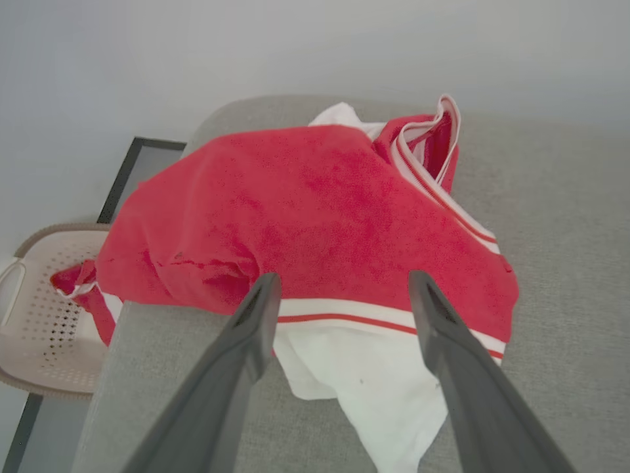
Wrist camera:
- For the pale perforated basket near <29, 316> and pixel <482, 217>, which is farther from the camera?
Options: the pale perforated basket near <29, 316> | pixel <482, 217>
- the pale perforated basket near <29, 316>
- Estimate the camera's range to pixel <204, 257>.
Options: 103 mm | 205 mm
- 205 mm
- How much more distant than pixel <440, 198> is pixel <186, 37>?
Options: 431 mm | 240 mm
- 240 mm
